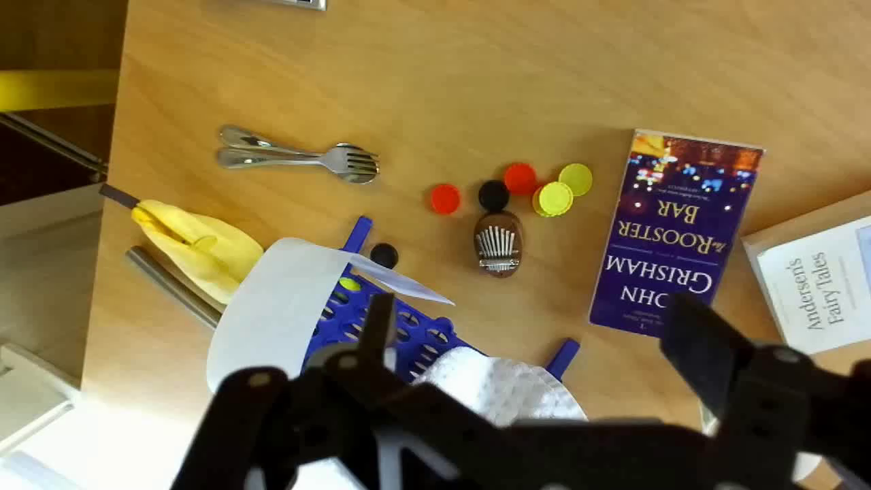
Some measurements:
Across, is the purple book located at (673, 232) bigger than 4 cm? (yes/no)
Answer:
yes
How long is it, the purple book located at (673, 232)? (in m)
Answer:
0.189
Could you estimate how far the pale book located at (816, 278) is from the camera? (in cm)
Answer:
43.4
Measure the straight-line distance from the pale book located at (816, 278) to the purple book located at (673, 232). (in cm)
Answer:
12.4
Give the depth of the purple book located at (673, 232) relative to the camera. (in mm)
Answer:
452
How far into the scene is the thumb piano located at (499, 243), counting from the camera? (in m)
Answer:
0.497
